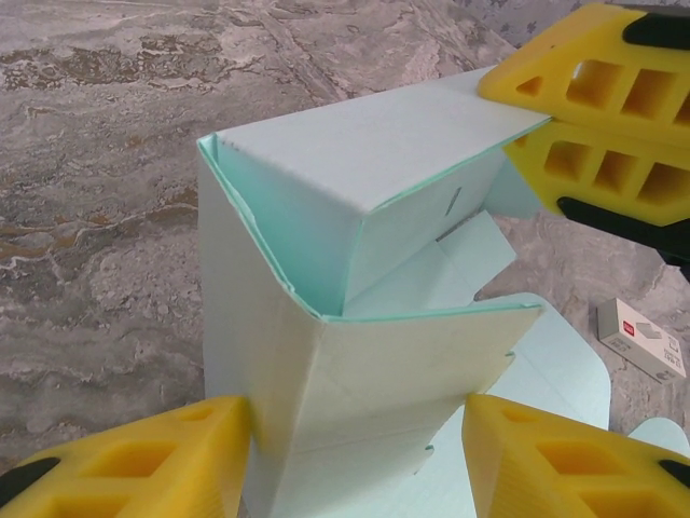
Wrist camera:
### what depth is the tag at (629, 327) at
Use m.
Roughly 0.264 m.

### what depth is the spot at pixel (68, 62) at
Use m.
Roughly 0.207 m.

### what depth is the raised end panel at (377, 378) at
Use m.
Roughly 0.071 m.

